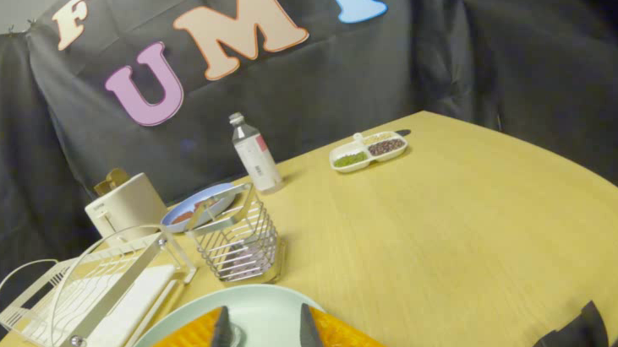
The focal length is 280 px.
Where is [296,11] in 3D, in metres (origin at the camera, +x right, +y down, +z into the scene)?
(-0.015, -0.598, 0.739)

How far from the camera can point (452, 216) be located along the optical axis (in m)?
0.269

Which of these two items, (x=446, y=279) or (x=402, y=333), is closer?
(x=402, y=333)

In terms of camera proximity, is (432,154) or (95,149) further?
(95,149)

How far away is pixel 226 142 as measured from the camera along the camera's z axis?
2.950ft

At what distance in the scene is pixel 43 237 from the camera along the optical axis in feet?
2.026

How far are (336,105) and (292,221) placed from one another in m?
0.551

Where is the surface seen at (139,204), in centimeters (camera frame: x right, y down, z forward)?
(-42.2, 8.2, 59.8)

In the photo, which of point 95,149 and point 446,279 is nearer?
point 446,279

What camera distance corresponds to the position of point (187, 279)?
31.7 cm

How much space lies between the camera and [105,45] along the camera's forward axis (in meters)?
0.739

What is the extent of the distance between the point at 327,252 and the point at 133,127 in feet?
3.027

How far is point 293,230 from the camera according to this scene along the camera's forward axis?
1.198 feet

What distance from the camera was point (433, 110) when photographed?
0.777 meters

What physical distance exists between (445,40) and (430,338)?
2.922 ft

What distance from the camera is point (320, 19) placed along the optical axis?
2.431 feet

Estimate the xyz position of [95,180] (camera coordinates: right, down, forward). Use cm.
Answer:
(-87.5, 0.6, 89.8)

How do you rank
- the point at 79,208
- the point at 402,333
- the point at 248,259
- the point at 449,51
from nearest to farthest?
the point at 402,333 → the point at 248,259 → the point at 449,51 → the point at 79,208

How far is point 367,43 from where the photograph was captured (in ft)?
2.439

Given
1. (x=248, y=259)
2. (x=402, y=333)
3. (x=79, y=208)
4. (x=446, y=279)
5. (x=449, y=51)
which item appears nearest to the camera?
(x=402, y=333)

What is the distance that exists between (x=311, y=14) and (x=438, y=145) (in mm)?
611

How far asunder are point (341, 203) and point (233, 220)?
0.190 m

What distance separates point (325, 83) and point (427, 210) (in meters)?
0.636
